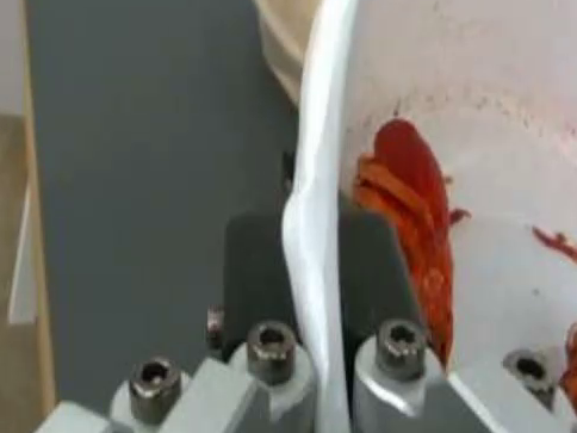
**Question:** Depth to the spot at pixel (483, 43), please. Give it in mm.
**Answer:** 192 mm

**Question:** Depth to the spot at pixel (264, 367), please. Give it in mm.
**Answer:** 94 mm

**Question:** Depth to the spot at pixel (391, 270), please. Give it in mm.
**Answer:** 114 mm

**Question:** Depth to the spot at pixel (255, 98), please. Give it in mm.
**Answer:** 548 mm

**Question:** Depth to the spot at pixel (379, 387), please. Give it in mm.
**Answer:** 94 mm

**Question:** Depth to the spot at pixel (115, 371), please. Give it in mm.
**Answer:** 339 mm

